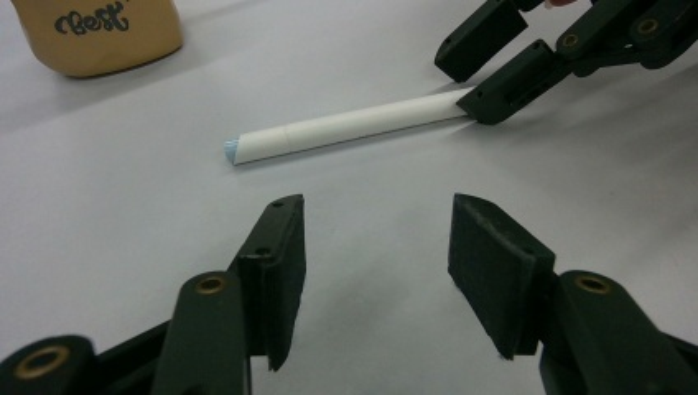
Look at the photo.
**Question:** The cup at [99, 32] vs the spot at pixel [155, 282], which is nearer the lens?
**Answer:** The spot at pixel [155, 282]

**Question:** Which object, the spot at pixel [130, 367] or the pen at [346, 130], has more distance to the camera?
**Answer:** The pen at [346, 130]

**Question:** need distance the spot at pixel [196, 99] to the pen at [346, 130]
(in cm)
**Answer:** Approximately 8.7 cm

**Question:** How far off is the spot at pixel [330, 163] from whoever took this picture, in cm?
**Answer:** Approximately 16.2 cm

